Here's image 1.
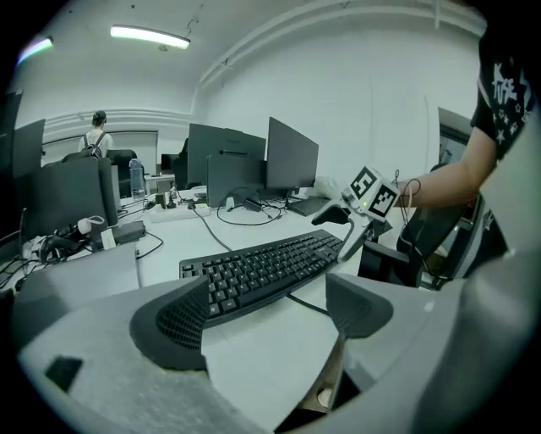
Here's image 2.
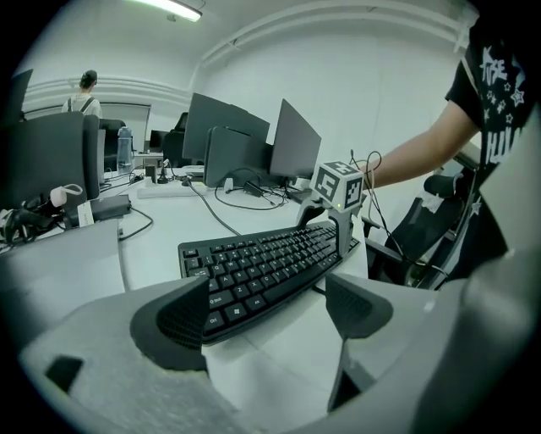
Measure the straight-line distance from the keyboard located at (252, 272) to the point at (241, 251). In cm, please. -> 4.3 cm
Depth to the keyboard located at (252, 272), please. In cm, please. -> 16.0 cm
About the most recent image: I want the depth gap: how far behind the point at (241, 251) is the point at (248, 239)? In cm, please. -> 3.3 cm
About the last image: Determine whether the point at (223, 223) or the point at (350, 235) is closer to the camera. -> The point at (350, 235)
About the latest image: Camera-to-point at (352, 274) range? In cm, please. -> 23.1 cm
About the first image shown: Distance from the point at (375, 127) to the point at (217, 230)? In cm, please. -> 146.6 cm
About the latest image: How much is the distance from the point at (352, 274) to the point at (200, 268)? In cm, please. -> 28.5 cm
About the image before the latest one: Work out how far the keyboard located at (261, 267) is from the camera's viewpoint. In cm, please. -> 23.9 cm
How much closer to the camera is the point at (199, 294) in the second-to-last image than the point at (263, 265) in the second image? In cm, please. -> 11.1 cm
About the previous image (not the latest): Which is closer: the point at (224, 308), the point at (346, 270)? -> The point at (224, 308)
